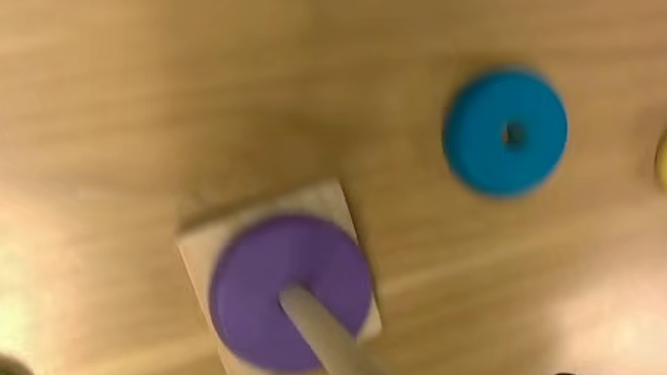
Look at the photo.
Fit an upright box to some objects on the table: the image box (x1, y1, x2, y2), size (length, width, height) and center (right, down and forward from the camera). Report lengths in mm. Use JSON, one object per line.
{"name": "blue ring", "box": [443, 69, 567, 198], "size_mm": [64, 63, 21], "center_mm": [87, -28, 312]}

